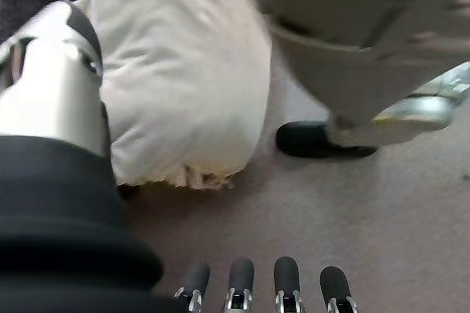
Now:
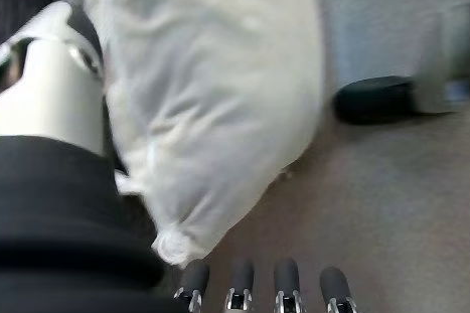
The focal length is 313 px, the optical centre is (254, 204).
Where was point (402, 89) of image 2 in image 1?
[331, 130]
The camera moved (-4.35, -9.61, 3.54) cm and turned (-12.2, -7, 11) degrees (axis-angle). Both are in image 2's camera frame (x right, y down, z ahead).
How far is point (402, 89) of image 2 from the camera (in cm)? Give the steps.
Same point in image 1: (331, 130)
Lens distortion: small
Corrected for the turn = (331, 130) rotated by (12.2, 7, -11) degrees = (357, 31)
Shift in y = 31 - 89 = -58 px
Pixels from centre = 31 - 204 = -173 px
Depth = (focal length * move down - pixels from centre * move ahead) / shift = (313 * (-9.61) - (-173) * 3.54) / (-58) = (-3007.93 - (-612.42)) / (-58) = -2395.51 / (-58) = 41.3 cm
